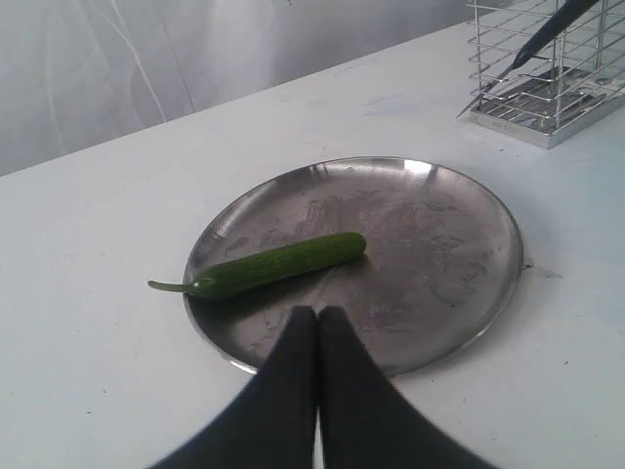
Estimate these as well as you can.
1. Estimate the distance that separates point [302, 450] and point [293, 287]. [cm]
30 cm
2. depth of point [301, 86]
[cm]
72 cm
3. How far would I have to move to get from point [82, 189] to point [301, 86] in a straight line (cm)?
34 cm
